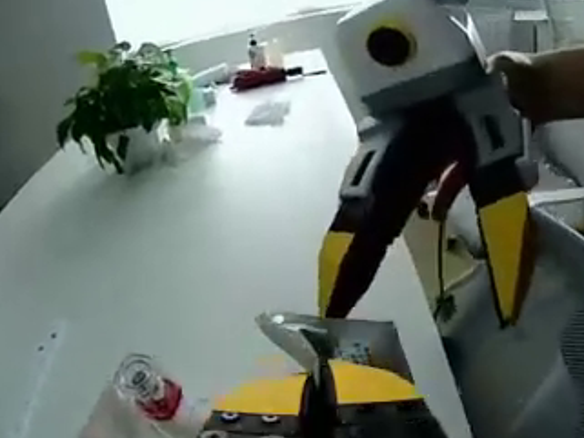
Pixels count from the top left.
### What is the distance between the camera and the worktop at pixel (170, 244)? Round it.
Approximately 69 centimeters.

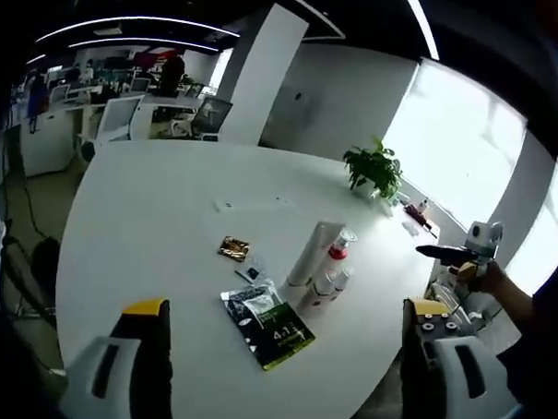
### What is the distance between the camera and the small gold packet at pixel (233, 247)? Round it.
Approximately 43 centimeters.

